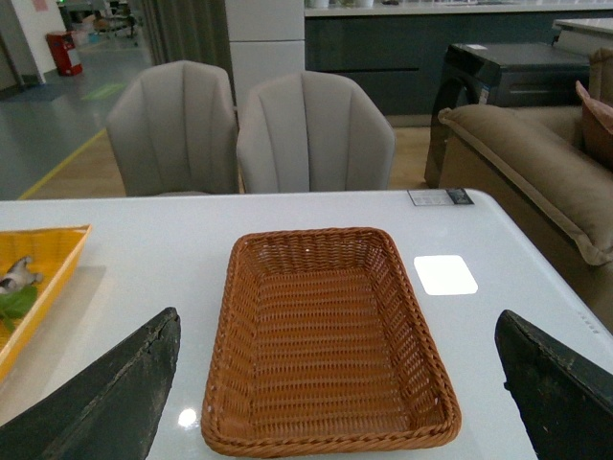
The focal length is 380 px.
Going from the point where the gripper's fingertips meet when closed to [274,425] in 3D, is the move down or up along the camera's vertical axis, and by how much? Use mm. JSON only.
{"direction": "down", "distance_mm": 182}

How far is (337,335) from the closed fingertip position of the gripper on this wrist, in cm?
42.7

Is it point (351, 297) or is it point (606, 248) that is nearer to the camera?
point (351, 297)

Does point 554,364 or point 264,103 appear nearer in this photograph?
point 554,364

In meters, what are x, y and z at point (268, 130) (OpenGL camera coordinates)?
(-0.108, 0.296, -1.092)

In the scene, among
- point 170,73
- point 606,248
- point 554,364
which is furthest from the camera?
point 170,73

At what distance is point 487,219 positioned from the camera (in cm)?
78.7

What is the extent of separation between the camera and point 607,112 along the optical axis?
1174mm

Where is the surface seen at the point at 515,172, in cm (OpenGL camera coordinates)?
(65.4, 19.2, -118.3)

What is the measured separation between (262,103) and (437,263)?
0.686 metres

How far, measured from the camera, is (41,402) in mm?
65

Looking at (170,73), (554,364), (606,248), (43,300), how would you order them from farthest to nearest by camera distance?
(170,73) > (606,248) > (43,300) > (554,364)

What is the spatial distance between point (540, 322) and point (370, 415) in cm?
31.1

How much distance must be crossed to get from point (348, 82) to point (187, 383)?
0.897 m

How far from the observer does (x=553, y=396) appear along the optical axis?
0.260 ft

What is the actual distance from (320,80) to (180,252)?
650 millimetres

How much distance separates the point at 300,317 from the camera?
538 millimetres

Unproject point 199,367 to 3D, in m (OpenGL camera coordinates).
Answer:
(-0.136, -0.170, -0.484)

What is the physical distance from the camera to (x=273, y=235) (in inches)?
23.86

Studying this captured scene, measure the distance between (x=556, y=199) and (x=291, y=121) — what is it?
2.482 feet

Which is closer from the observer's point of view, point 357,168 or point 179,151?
point 357,168

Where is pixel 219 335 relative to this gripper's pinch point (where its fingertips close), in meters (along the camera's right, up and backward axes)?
(-0.107, -0.094, -0.336)

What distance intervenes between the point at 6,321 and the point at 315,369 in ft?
1.452

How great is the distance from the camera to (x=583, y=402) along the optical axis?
2.82 inches

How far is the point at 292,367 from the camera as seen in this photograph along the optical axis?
0.469 m

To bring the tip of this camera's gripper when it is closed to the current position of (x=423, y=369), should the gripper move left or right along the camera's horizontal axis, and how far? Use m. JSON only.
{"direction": "right", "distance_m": 0.121}

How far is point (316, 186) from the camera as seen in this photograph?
116.4 cm
